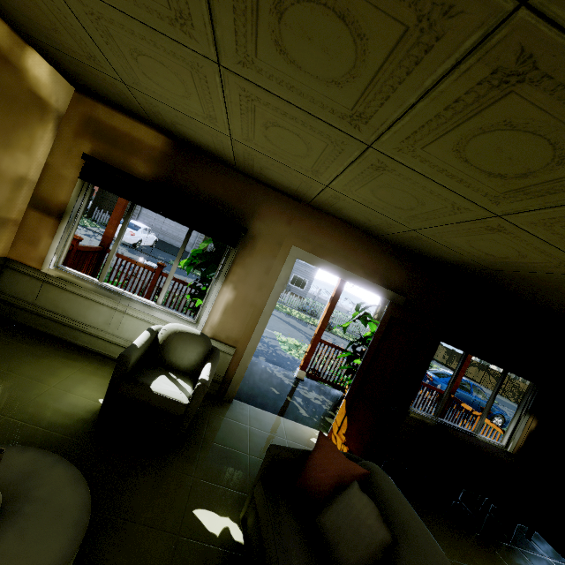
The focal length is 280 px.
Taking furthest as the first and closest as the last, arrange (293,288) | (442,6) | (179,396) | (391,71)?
1. (293,288)
2. (179,396)
3. (391,71)
4. (442,6)

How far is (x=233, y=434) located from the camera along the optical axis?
3131 millimetres

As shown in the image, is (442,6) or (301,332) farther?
(301,332)

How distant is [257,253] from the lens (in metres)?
3.63

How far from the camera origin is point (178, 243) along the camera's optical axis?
23.7 metres

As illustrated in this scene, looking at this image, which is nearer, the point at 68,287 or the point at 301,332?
the point at 68,287

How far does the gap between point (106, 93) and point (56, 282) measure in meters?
2.20

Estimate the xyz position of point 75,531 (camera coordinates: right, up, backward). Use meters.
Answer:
(-0.97, -1.17, -1.33)

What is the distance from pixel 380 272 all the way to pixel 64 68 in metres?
4.10

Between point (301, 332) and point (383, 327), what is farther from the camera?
point (301, 332)

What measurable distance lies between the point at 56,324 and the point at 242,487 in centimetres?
287

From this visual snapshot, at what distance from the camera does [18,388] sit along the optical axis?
246 cm

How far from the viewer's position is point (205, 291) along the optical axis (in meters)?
4.47

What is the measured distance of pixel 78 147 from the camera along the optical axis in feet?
10.8

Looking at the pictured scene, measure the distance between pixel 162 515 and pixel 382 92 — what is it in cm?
286

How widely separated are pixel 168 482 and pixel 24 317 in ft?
8.99

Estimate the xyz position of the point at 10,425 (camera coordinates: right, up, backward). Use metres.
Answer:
(-2.02, -1.06, -2.09)

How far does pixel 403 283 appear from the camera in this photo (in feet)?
12.8

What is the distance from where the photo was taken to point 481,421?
4.27 m

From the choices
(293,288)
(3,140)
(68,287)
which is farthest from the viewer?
(293,288)

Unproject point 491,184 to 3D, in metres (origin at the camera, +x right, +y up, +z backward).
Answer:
(1.18, 0.55, -1.60)

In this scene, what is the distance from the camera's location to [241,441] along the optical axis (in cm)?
307

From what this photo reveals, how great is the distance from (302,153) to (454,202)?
3.88ft
